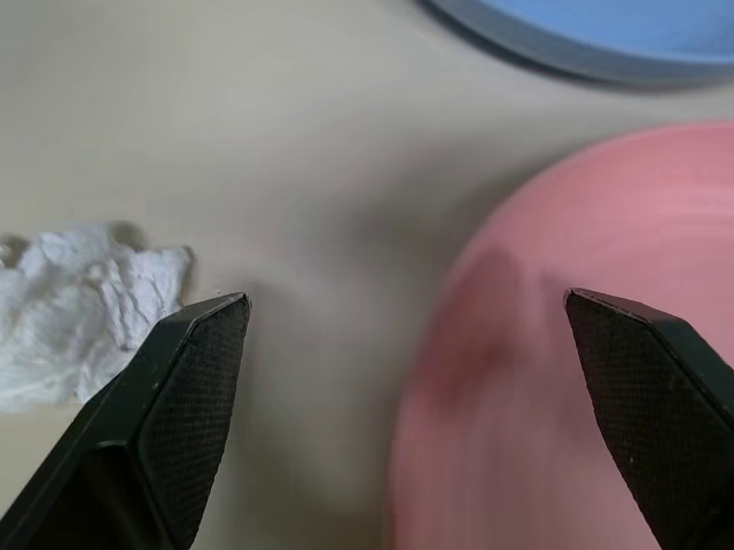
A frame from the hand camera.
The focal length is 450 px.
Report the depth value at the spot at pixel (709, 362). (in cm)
6.4 centimetres
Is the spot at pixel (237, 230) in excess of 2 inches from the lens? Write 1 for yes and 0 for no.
1
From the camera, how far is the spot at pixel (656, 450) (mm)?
69 millimetres
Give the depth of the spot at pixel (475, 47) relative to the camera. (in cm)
15.5 centimetres
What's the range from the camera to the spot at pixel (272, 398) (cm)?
10.6 centimetres
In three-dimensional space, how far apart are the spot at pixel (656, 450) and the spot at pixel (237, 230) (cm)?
10.4 centimetres
